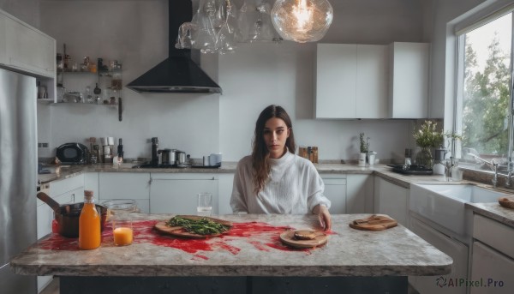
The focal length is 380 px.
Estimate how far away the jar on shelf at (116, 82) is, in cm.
427.3
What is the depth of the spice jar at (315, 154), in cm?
436.7
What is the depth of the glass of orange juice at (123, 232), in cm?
138.8
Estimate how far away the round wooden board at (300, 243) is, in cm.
140.6
